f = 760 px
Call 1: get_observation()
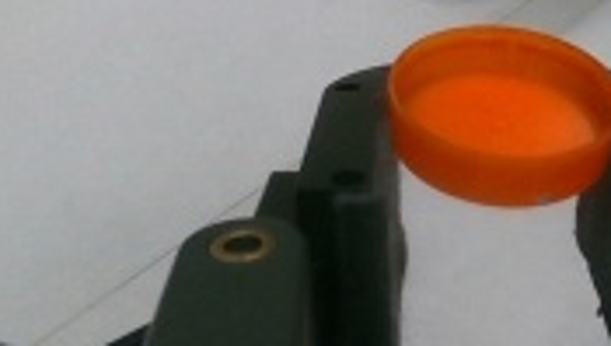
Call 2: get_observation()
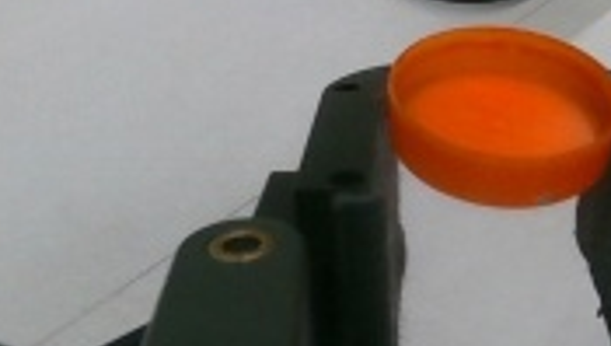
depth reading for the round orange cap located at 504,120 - 10.5 cm
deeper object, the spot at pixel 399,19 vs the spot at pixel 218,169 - the spot at pixel 399,19
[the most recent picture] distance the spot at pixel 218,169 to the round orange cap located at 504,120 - 11.6 cm
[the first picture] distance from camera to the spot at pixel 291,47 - 23.6 cm
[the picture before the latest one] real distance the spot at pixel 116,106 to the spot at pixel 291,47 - 5.3 cm
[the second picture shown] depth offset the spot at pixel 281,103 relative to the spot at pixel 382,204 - 14.1 cm
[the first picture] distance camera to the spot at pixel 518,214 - 19.3 cm
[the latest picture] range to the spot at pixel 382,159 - 9.3 cm
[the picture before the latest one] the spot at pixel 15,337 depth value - 18.0 cm
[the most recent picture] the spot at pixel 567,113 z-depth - 10.5 cm
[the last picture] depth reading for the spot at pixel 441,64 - 11.3 cm
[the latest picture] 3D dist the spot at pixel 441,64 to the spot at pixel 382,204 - 3.8 cm
